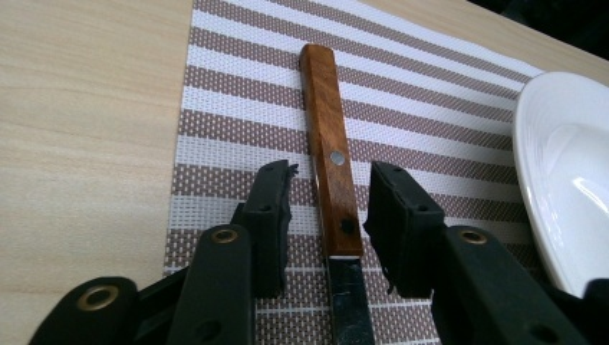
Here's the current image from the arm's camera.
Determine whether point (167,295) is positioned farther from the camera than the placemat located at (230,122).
no
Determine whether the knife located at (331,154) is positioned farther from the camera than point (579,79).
no
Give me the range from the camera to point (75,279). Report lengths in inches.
3.3 in
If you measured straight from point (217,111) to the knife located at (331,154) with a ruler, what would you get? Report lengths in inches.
1.9 in
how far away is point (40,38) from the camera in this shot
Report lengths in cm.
10.9 cm
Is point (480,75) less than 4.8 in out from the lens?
no
